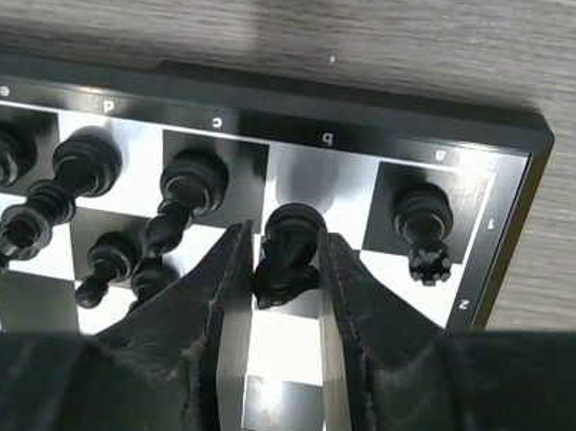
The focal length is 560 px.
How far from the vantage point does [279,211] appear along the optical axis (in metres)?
0.156

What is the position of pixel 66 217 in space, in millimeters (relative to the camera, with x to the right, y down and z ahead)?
(-58, 0, 148)

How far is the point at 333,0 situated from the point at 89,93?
74 millimetres

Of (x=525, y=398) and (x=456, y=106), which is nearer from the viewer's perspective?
(x=525, y=398)

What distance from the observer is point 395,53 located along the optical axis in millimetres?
157

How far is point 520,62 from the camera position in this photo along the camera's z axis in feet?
0.506

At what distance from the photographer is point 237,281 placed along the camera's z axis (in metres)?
0.105

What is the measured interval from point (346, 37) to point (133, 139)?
0.225ft

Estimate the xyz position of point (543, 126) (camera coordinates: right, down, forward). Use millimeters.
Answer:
(71, -25, 153)

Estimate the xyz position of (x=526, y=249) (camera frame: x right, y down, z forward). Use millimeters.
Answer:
(80, 11, 187)

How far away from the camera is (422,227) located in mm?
153

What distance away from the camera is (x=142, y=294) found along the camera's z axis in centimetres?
18.0

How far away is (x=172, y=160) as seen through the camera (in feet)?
0.544

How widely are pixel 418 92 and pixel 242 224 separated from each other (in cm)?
6.5

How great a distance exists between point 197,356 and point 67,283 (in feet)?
0.467

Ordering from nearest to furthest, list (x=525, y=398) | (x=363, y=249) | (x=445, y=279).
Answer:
1. (x=525, y=398)
2. (x=445, y=279)
3. (x=363, y=249)

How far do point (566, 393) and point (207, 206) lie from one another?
0.135 metres

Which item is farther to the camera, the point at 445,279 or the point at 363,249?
the point at 363,249

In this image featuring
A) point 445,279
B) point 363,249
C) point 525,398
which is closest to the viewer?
point 525,398

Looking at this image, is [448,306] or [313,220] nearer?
[313,220]

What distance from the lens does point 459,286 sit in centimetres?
17.8

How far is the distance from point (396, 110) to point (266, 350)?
100mm

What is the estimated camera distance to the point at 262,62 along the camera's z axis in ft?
0.536
